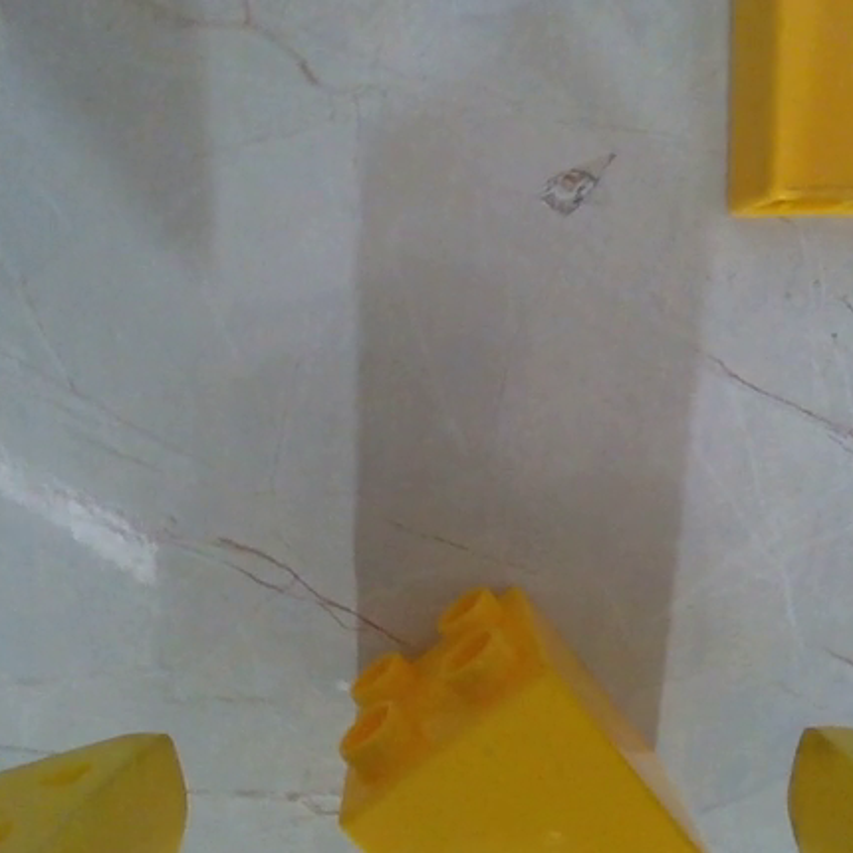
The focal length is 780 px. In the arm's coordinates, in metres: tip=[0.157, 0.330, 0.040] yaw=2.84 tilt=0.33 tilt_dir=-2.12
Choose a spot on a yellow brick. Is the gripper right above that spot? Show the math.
Yellow brick: at (524, 804)
Spot straight below the gripper: (485, 772)
Error right in the picture ≈ 0.004 m
Error up in the picture ≈ -0.004 m
Picture right, in the arm's axes = (cos(yaw), sin(yaw)) = (cos(2.84), sin(2.84)) = (-0.955, 0.297)
Picture up, in the arm's axes = (-sin(yaw), cos(yaw)) = (-0.297, -0.955)
Move = error right * picture right + error up * picture up = 0.004 * (-0.955, 0.297) + (-0.004) * (-0.297, -0.955) = (-0.003, 0.005) m
New position = tip + move = (0.157, 0.330) + (-0.003, 0.005) = (0.154, 0.335) m
Distance to move = sqrt((-0.003)^2 + 0.005^2) = 0.006 m
Lined up (within 0.02 m)? 0.006 < 0.02, so yes
